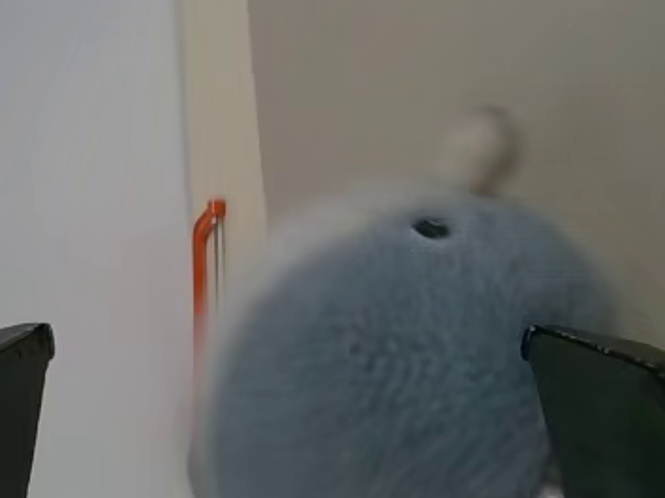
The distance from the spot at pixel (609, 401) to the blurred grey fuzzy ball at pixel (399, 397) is 3 cm.
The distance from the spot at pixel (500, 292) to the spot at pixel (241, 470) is 5 cm.
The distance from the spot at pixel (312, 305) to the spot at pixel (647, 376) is 4 cm.
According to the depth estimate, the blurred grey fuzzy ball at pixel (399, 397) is 11 cm from the camera.
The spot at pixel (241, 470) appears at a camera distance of 11 cm.
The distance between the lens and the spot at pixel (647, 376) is 8 cm.
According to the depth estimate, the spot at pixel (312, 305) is 11 cm from the camera.
